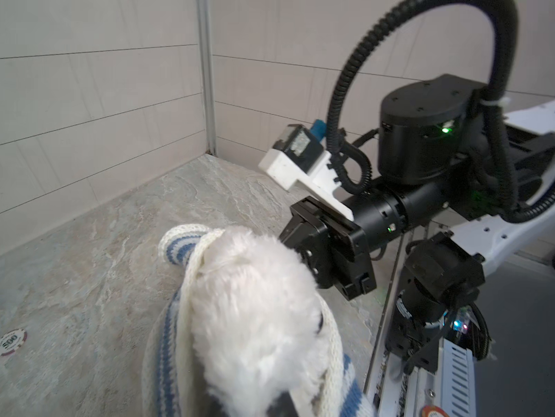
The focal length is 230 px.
1. With the bear at <252, 307> as zero, what's the depth of point <409, 96>?
A: 0.569 metres B: 0.135 metres C: 0.066 metres D: 0.277 metres
B
2. Give me the range from the camera to point <352, 239>.
A: 0.758 metres B: 0.383 metres C: 0.194 metres D: 0.098 metres
C
3. Find the distance between point <10, 168> and the camera.
A: 0.790 metres B: 0.235 metres C: 0.431 metres D: 1.451 metres
C
4. How far is point <485, 322> from me, looking through this camera?
A: 0.962 metres B: 0.462 metres
B
